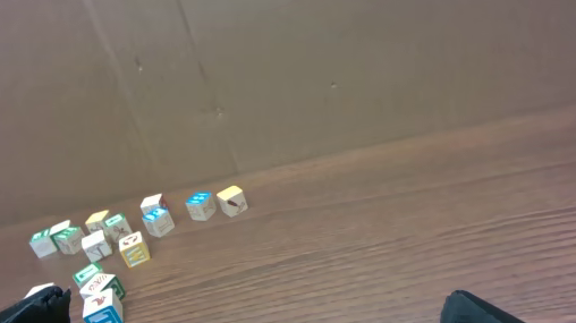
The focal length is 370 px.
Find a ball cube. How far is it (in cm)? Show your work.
Location: (200, 203)
Edge pixels: (196, 192), (206, 219)
Span in the image = √((206 − 196)² + (219 − 192)²) = 29 px
Physical span ≈ 4.2 cm
Distance = focal length × physical span ÷ span in the image = 370 × 4.2 ÷ 29 = 53.6 cm
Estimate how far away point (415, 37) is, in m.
0.533
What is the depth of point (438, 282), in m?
0.320
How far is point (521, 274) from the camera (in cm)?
30.2
